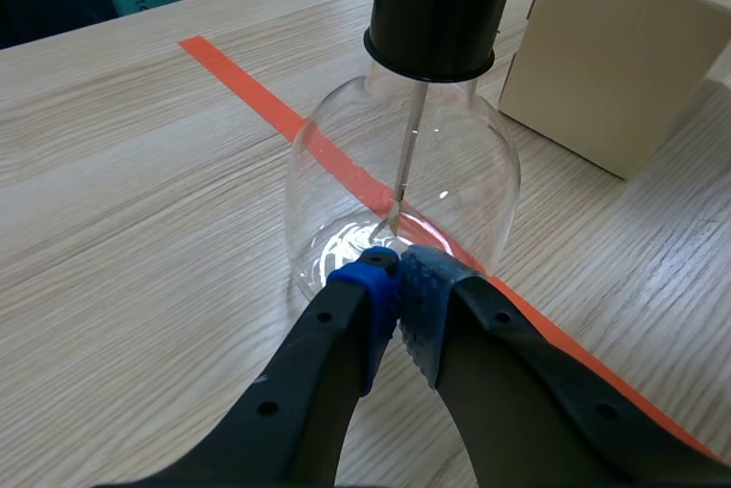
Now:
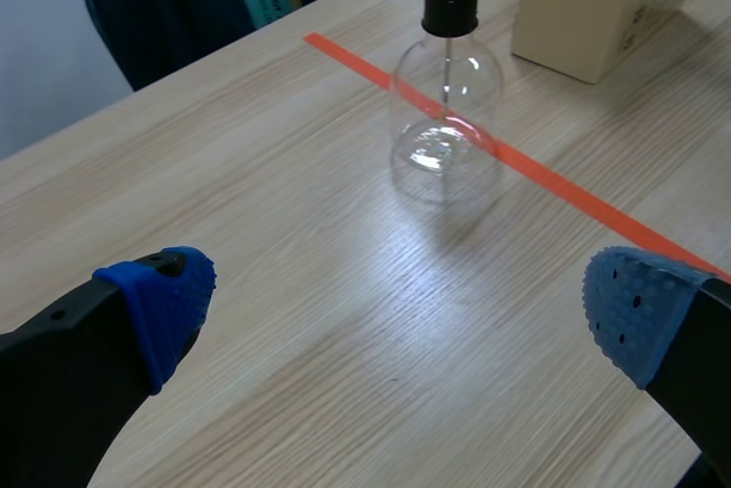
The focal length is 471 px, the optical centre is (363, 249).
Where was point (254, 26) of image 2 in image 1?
[116, 14]
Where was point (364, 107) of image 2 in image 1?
[254, 175]
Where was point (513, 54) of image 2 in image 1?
[501, 112]
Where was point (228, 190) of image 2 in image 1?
out of view
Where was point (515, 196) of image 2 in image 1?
hidden
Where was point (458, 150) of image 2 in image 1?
hidden
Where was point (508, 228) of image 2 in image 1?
hidden
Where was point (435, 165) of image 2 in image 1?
hidden
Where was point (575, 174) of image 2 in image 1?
[617, 357]
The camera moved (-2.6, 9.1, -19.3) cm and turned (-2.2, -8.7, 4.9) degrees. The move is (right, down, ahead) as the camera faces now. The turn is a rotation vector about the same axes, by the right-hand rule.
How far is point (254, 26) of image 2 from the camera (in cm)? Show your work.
In image 1: (116, 14)
Lens distortion: small
Without the rotation = (116, 14) rotated by (2.2, 8.7, -4.9) degrees = (179, 26)
Parallax in x = 179 - 254 = -75 px
Pixels from centre = 179 - 363 = -184 px
Depth = (focal length × move right - pixels from centre × move ahead) / parallax = (471 × (-2.6) - (-184) × (-19.3)) / (-75) = (-1224.6 - 3551.2) / (-75) = -4775.8 / (-75) = 63.7 cm
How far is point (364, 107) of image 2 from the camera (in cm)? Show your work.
In image 1: (254, 175)
Lens distortion: small
Without the rotation = (254, 175) rotated by (2.2, 8.7, -4.9) degrees = (320, 165)
Parallax in y = 165 - 107 = 58 px
Pixels from centre = 165 - 249 = -84 px
Depth = (focal length × move down - pixels from centre × move ahead) / parallax = (471 × 9.1 - (-84) × (-19.3)) / 58 = (4286.1 - 1621.2) / 58 = 2664.9 / 58 = 45.9 cm
